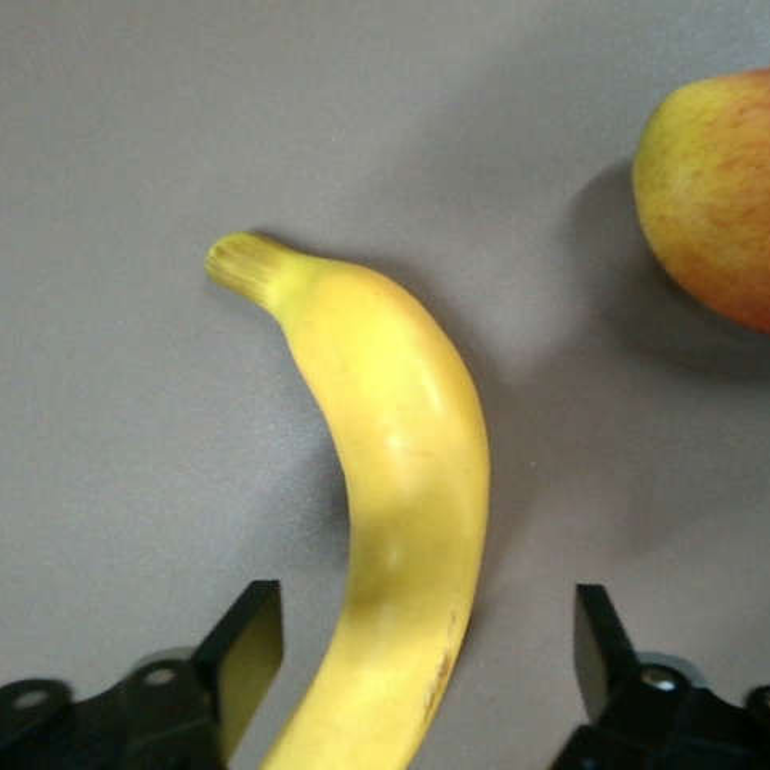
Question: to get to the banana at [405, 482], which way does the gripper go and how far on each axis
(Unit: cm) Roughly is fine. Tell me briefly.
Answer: That's 0 centimeters left, 4 centimeters up and 1 centimeter back.

